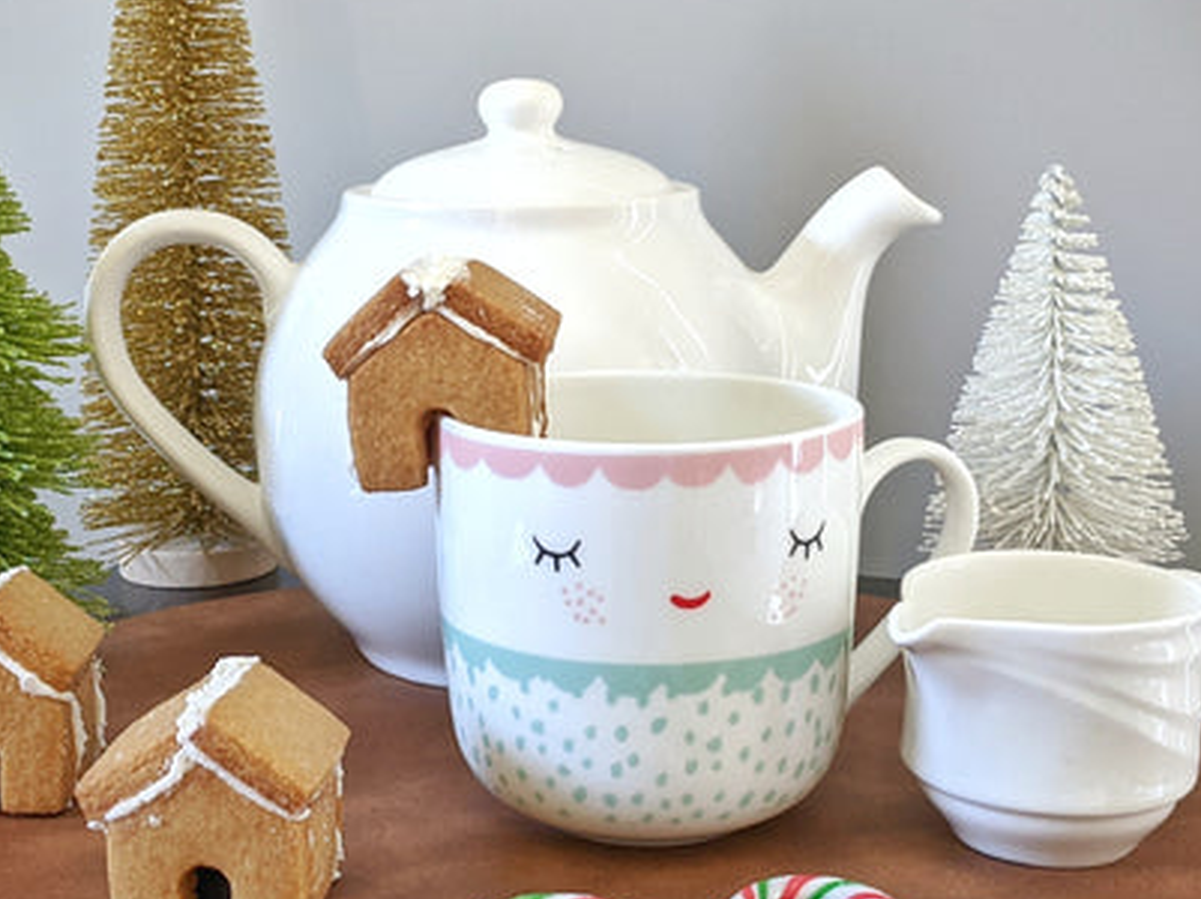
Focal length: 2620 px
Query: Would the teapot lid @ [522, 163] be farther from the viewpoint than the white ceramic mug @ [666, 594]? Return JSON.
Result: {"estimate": true}
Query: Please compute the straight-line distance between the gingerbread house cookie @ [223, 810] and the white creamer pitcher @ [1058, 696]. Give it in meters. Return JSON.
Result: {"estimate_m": 0.192}
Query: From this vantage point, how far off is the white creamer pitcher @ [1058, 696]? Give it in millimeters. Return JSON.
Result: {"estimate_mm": 603}
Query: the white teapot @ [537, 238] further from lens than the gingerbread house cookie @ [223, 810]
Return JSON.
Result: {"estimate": true}
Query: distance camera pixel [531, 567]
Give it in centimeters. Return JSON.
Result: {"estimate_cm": 61.8}
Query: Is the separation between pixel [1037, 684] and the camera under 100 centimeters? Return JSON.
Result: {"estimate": true}
